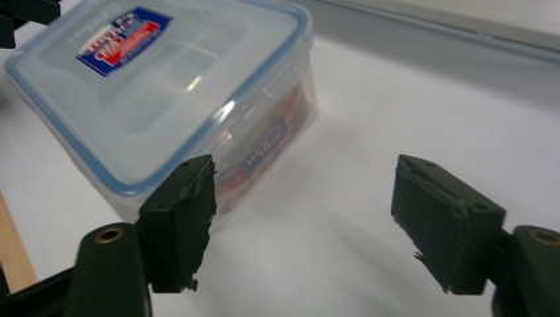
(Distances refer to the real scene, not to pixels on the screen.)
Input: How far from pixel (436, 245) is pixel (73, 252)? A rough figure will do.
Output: 9 inches
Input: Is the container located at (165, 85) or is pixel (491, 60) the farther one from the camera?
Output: pixel (491, 60)
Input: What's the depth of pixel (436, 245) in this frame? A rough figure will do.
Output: 3 inches
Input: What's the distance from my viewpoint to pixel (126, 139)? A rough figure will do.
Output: 5 inches
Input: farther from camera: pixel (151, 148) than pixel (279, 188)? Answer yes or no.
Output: no
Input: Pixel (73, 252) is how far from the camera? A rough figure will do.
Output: 7 inches
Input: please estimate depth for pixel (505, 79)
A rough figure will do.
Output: 7 inches
